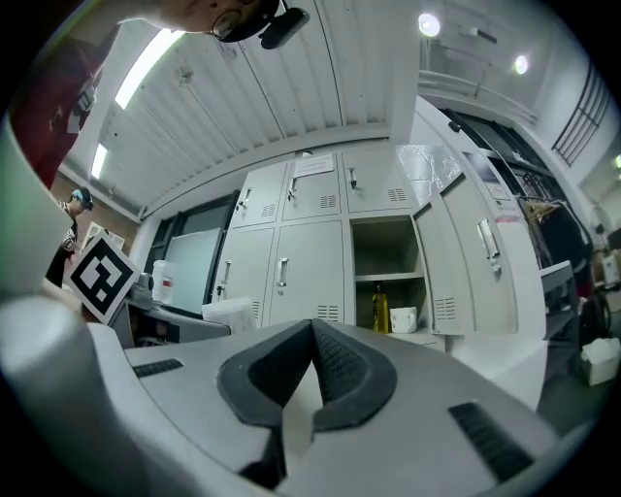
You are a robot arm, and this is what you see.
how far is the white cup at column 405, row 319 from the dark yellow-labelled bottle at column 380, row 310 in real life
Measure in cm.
~9.3 centimeters
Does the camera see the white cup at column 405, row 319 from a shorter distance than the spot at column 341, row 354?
no
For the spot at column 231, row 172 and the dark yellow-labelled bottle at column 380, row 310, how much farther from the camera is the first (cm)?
~129.2 centimeters
